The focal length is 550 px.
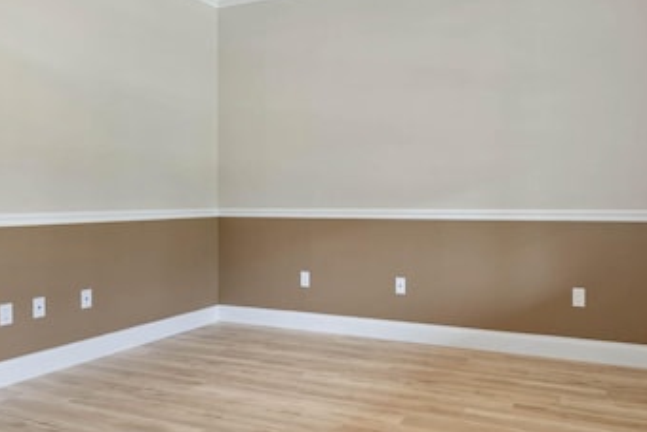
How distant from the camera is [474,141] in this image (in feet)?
11.6

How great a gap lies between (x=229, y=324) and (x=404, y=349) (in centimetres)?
151

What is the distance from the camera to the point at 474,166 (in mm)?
3543

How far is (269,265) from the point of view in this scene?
4.30 meters

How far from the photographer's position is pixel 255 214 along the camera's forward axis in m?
4.37

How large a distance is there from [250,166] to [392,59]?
141 cm

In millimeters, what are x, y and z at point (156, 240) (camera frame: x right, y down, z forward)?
(-1175, 172, 3998)

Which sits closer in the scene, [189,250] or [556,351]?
[556,351]

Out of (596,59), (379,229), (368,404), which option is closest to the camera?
(368,404)

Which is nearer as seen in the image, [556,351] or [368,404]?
[368,404]

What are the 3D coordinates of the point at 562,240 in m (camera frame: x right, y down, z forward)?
(1.49, 0.15, 3.30)

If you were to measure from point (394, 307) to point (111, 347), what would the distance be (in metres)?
1.90

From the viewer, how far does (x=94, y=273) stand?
357 cm

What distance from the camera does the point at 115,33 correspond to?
364cm

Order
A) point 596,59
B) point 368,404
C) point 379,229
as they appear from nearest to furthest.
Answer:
1. point 368,404
2. point 596,59
3. point 379,229

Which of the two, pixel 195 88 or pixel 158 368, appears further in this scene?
pixel 195 88

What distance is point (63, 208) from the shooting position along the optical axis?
3378mm

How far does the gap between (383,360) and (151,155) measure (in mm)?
2133

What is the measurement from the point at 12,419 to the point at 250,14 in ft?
10.4

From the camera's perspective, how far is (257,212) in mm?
4360

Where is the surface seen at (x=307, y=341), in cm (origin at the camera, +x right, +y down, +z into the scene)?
(-10, 87, 384)

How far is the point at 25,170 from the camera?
125 inches

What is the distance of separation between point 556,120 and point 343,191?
154 centimetres
